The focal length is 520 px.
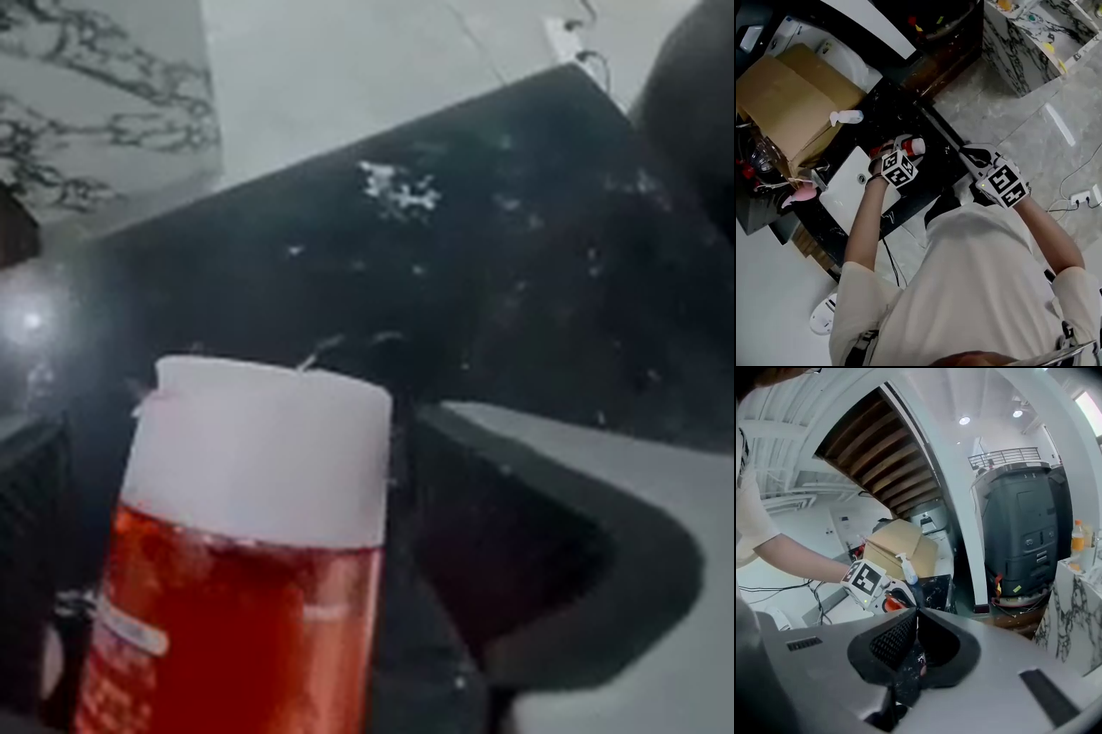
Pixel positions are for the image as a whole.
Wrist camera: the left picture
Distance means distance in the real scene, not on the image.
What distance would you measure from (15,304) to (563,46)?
1799 mm

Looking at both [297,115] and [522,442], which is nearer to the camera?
[522,442]

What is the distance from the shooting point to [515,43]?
4.658ft

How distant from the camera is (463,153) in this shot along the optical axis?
18.8 centimetres

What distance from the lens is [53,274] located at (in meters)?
0.159

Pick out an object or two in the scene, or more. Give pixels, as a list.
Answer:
- bottle (229,704)

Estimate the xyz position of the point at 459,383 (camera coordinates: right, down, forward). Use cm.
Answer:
(2.9, 0.6, 17.4)

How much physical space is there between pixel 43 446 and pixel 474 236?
14.9cm

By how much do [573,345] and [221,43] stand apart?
1.478 m

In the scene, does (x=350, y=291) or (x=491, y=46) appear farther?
(x=491, y=46)

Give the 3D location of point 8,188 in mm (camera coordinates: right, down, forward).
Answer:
(-705, -312, 826)

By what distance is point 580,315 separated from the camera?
0.184 meters

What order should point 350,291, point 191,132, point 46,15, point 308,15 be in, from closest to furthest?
point 350,291 → point 46,15 → point 191,132 → point 308,15

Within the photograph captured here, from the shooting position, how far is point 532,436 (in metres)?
0.080

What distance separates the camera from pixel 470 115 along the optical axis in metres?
0.192

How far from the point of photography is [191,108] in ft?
2.829

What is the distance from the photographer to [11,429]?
0.257ft

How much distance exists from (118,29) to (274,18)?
88.7 centimetres
